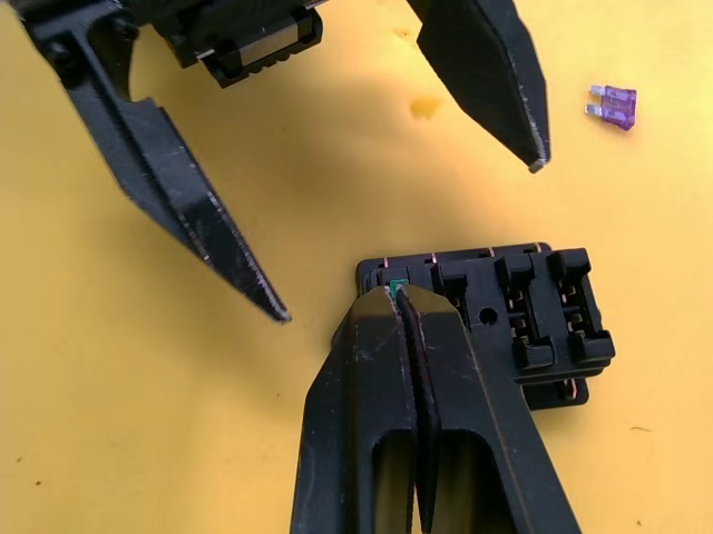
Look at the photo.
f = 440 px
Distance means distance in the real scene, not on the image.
how far away is the spot at (508, 316) from the spot at (321, 286)
Reply in plain English. Answer: The distance separating the spot at (321, 286) and the spot at (508, 316) is roughly 0.055 meters.
What's the depth of the spot at (157, 359) in this frame? Reply in plain English. Answer: From the look of it, the spot at (157, 359) is 0.117 meters from the camera.
I want to know how far the spot at (120, 500) is from the camera. Reply in plain English. Answer: Seen from the camera, the spot at (120, 500) lies at a depth of 0.106 meters.
Is the spot at (363, 323) more remote from the camera than the spot at (285, 363)? Answer: No
How far away does the spot at (245, 278) sit from the point where this was shot? Reply in plain English. Answer: In this image, the depth of the spot at (245, 278) is roughly 0.088 meters.
